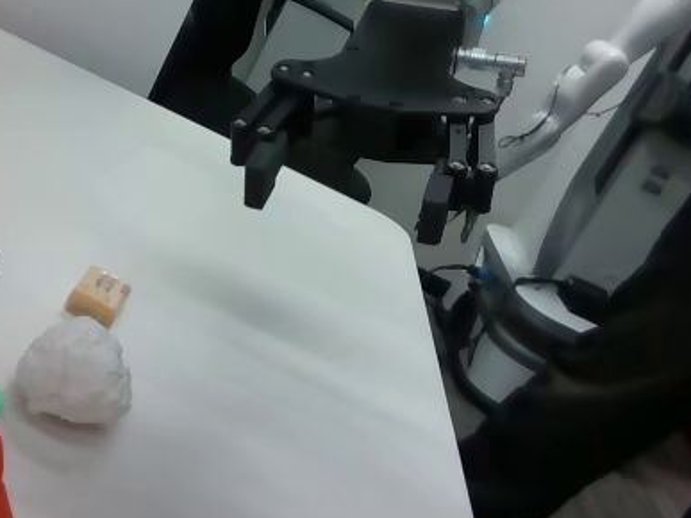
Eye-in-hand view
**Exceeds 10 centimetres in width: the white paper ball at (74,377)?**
No.

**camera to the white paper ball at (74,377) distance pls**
Roughly 399 millimetres.

